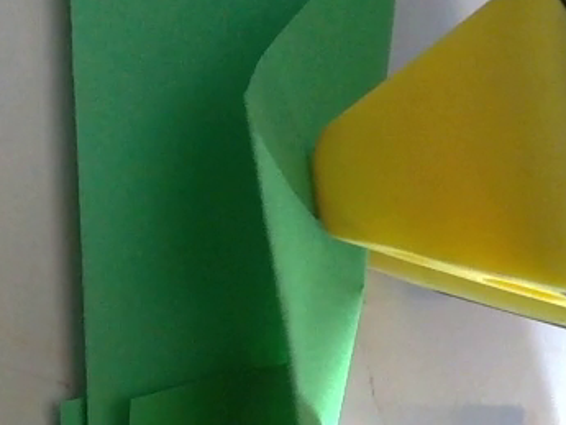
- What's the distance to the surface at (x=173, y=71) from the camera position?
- roughly 10.4 centimeters
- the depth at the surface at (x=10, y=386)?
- roughly 7.5 centimeters
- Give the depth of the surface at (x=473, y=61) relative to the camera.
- roughly 7.3 centimeters
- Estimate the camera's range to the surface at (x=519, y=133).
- roughly 6.9 centimeters
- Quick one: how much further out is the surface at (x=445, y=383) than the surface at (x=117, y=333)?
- roughly 9.2 centimeters
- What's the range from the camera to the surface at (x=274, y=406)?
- roughly 10.6 centimeters
